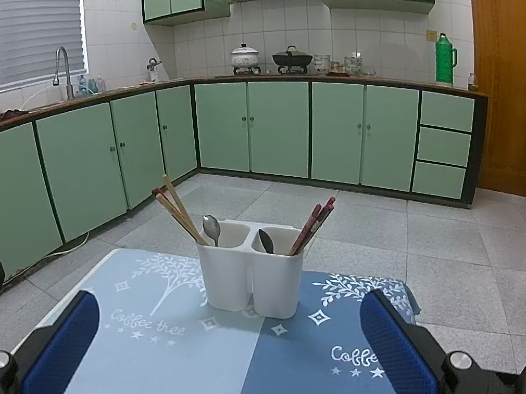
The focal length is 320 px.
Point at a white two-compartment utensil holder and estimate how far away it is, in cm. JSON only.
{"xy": [239, 270], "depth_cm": 44.3}
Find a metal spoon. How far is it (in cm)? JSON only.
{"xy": [210, 223], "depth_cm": 48.1}
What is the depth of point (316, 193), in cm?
215.7
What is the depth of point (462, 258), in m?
1.307
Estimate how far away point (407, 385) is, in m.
0.070
